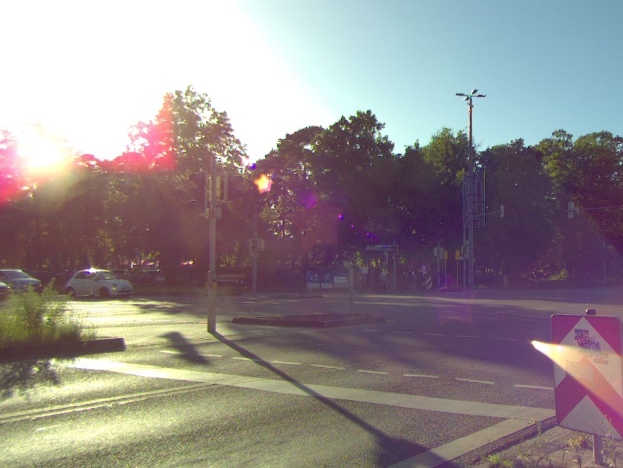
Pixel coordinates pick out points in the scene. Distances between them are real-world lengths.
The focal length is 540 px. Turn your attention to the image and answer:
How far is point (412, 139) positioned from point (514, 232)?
17241 mm

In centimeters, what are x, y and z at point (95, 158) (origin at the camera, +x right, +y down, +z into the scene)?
(-2817, -957, 7847)

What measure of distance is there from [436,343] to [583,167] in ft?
230

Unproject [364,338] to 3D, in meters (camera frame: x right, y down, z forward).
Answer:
(0.99, 1.84, 9.87)

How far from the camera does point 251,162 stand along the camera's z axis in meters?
66.3

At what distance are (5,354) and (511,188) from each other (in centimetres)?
5686

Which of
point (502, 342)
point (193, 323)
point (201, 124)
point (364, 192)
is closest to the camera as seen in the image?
point (502, 342)

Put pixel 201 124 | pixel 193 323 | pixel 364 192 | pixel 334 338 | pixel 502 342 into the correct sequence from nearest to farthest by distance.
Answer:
pixel 502 342 < pixel 334 338 < pixel 193 323 < pixel 201 124 < pixel 364 192

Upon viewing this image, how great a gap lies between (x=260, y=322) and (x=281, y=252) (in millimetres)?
36421

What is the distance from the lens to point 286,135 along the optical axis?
249ft

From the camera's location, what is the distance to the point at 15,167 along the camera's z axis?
7576cm

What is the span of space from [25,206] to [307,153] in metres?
38.1

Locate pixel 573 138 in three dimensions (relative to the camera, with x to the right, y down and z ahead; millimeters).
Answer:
(35366, -12455, 69457)

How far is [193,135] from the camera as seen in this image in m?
52.8

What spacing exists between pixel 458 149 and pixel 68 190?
4833cm

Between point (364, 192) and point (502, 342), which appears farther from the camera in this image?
point (364, 192)

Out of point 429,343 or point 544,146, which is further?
point 544,146

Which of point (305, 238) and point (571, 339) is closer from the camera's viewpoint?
point (571, 339)

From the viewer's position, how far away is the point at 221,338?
1024 cm

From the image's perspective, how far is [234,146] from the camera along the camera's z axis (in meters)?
57.7

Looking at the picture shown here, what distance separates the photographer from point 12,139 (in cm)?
7877

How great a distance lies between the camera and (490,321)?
12.6 metres

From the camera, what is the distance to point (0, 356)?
860 centimetres
